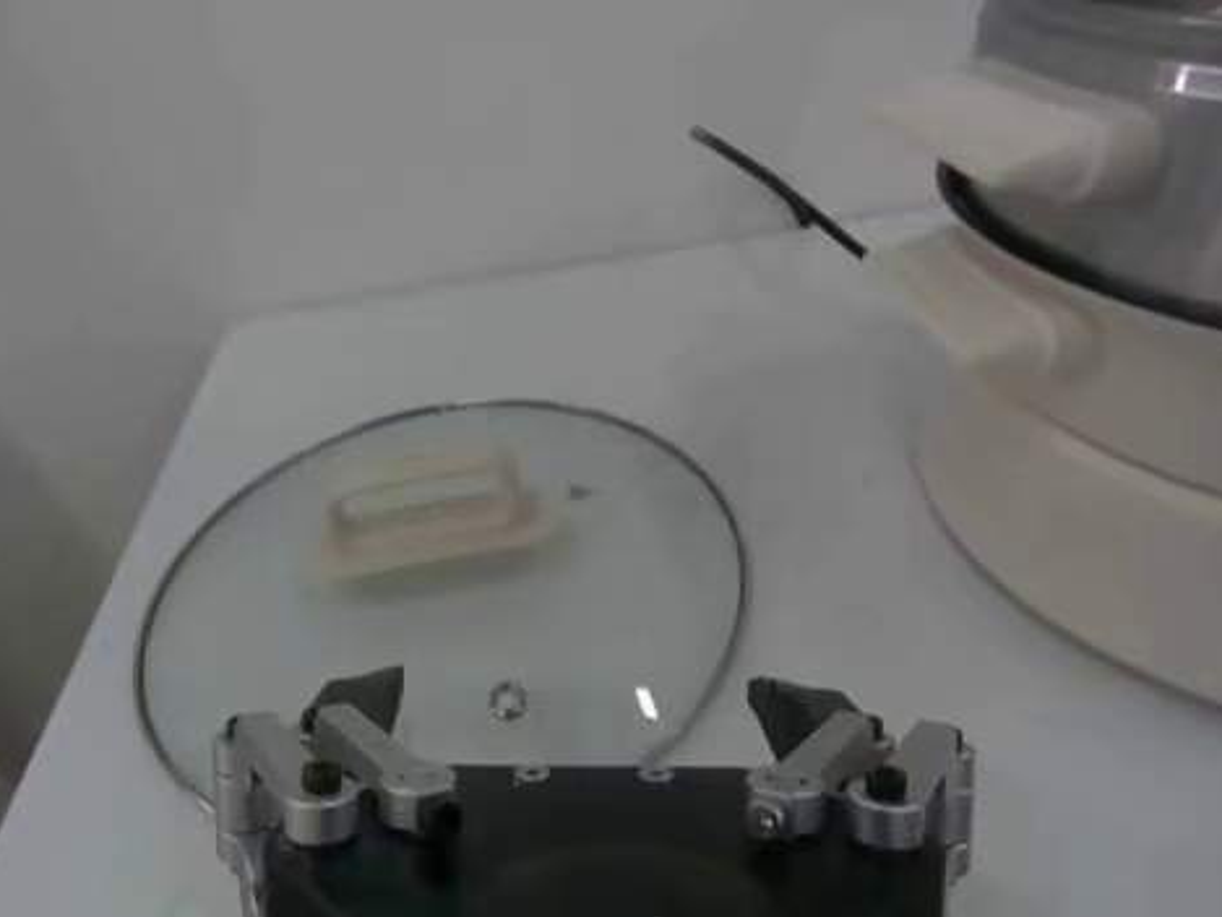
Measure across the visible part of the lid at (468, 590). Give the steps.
Actual size ≈ 28.0 cm
Edges: (147, 615), (745, 570)
Apparent size = √((745 − 147)² + (615 − 570)²) = 600 px
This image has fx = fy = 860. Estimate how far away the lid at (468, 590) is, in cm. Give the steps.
Depth = focal length × actual size / apparent size = 860 × 28.0 / 600 = 40.1 cm
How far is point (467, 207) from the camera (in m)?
0.622
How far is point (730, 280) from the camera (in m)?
0.604
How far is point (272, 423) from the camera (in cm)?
53.1
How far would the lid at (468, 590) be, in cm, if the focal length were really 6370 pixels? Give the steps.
Depth = focal length × actual size / apparent size = 6370 × 28.0 / 600 = 297.3 cm
